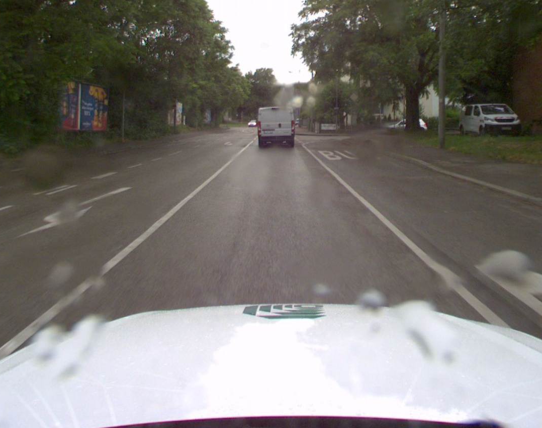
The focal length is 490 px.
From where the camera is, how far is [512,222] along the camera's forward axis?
7.29 m

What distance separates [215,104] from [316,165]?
172ft

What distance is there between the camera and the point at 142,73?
34.8m

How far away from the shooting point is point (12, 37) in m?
16.6

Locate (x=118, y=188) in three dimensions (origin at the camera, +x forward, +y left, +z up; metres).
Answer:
(11.28, 3.49, 0.60)

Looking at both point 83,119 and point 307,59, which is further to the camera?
point 307,59

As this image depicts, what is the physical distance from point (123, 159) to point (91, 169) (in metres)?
3.68

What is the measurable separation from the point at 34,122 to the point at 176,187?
1082 centimetres

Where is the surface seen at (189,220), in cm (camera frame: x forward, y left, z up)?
(778, 126, -7)

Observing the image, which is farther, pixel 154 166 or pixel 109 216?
pixel 154 166

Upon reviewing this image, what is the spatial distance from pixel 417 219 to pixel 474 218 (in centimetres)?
87

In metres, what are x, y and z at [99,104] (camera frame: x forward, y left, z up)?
(28.85, 10.32, 6.50)

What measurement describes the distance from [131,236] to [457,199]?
588cm

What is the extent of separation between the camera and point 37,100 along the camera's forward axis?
19.7 meters

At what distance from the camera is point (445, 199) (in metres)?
9.34

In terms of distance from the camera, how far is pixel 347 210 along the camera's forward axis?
27.2ft

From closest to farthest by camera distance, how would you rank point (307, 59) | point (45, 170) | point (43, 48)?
point (45, 170), point (43, 48), point (307, 59)

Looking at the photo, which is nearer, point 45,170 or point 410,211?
point 410,211

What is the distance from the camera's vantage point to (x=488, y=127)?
81.2 ft

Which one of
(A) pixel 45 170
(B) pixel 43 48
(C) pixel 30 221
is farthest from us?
(B) pixel 43 48

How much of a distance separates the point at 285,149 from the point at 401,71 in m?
8.69

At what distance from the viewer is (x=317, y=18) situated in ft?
106

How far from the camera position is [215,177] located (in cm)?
1344
